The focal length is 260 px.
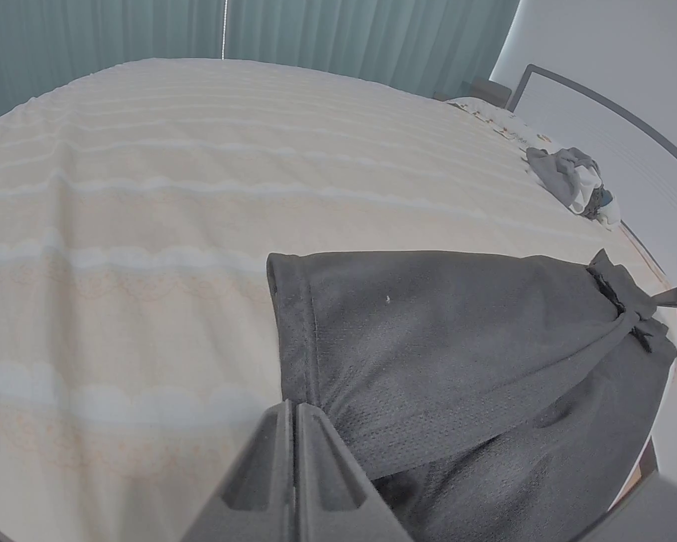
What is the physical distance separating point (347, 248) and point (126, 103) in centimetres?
41.1

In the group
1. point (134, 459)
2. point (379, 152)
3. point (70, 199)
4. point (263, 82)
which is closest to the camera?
point (134, 459)

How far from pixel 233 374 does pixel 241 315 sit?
0.03m

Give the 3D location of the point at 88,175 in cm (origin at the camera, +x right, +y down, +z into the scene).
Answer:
(-19.5, -7.9, 14.0)

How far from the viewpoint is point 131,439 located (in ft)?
0.20

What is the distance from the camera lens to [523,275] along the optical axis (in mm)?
184

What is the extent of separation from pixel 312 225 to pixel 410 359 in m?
0.10

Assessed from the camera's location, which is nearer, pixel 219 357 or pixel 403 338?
pixel 219 357

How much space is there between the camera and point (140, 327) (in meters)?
0.09

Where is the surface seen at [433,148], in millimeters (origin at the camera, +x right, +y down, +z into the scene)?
(163, -202, 407)

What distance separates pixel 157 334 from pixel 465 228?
25.4cm

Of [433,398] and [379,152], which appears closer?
[433,398]

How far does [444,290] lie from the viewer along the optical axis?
0.483 ft

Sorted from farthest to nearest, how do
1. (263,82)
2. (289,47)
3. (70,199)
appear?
1. (289,47)
2. (263,82)
3. (70,199)

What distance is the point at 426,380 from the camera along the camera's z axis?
0.353ft

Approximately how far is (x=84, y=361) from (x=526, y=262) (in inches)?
11.66

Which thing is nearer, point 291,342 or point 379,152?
point 291,342

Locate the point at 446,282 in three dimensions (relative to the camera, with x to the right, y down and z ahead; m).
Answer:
(0.065, 0.007, 0.152)

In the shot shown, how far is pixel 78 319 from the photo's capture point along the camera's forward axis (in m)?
0.08

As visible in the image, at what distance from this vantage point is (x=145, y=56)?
905mm

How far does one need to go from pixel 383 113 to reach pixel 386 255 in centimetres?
47.9

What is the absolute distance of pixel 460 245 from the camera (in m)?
0.21

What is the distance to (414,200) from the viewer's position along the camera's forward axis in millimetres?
241
